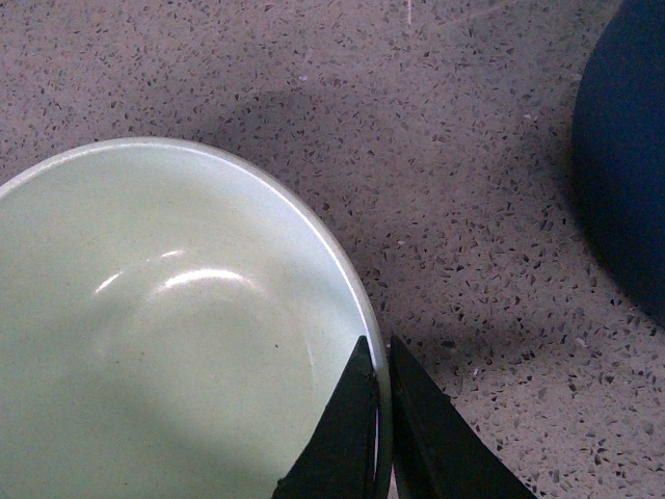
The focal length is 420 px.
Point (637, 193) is 2.8cm above the countertop.
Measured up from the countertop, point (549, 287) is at 0.0cm.
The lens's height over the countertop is 13.7cm.
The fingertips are 3.5cm off the countertop.
